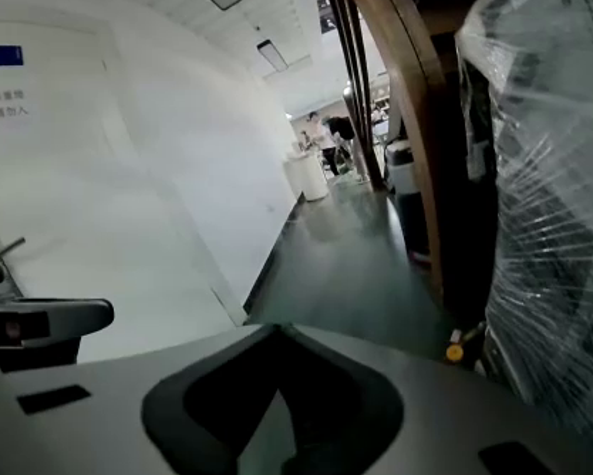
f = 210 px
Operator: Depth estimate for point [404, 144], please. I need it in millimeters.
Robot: About 1071 mm.
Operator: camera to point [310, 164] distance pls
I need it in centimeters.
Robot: About 319.7 cm.
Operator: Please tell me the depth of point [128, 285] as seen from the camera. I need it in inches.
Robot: About 28.4 in.
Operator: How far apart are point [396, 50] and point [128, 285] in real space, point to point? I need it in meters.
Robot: About 1.316 m.
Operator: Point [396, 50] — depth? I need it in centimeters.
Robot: About 52.8 cm.
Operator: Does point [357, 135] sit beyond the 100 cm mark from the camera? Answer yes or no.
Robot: Yes.
